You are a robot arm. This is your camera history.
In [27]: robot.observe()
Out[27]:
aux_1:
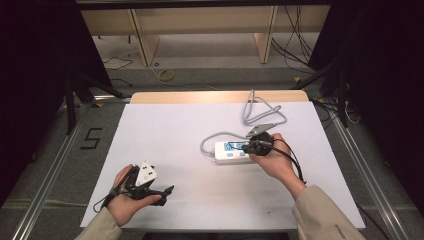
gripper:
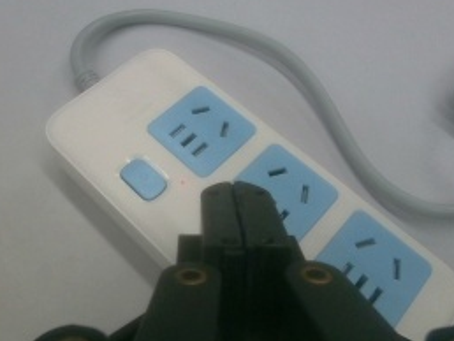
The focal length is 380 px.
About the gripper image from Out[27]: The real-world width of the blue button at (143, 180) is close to 1.2 centimeters.
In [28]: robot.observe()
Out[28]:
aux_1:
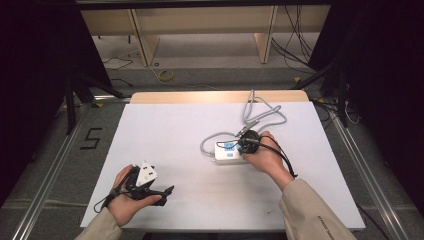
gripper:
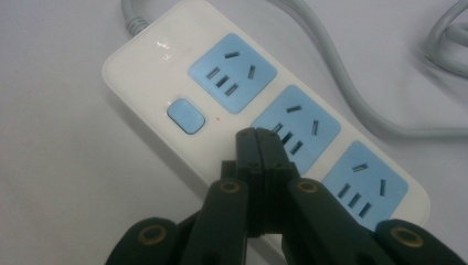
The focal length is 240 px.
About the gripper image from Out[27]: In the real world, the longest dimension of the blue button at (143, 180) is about 1.9 centimeters.
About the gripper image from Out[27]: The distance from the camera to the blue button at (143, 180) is 14.7 centimeters.
